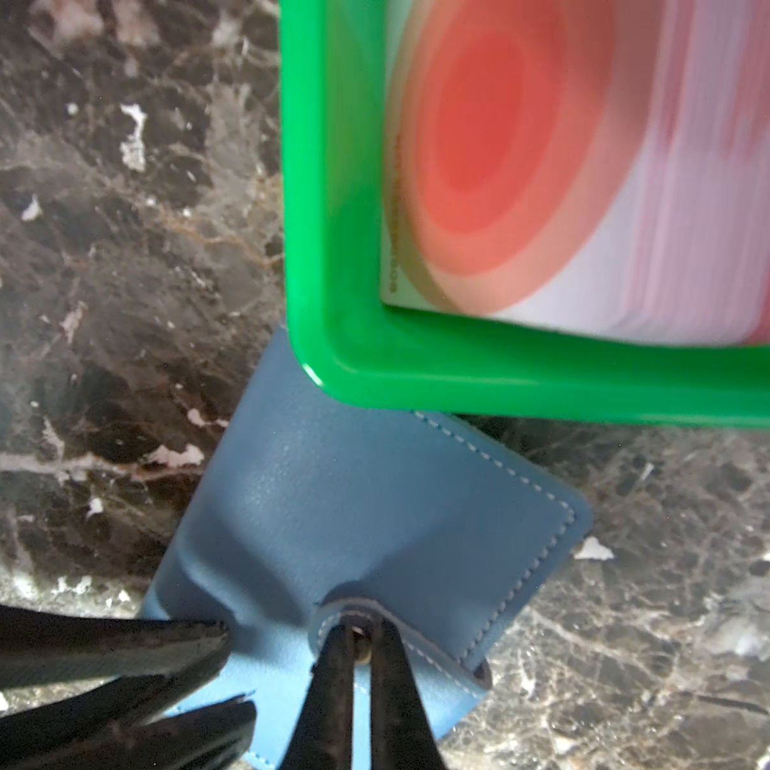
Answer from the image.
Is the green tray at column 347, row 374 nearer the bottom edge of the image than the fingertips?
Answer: no
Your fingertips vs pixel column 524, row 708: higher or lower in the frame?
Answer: higher
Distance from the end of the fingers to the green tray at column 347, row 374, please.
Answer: 0.063 m
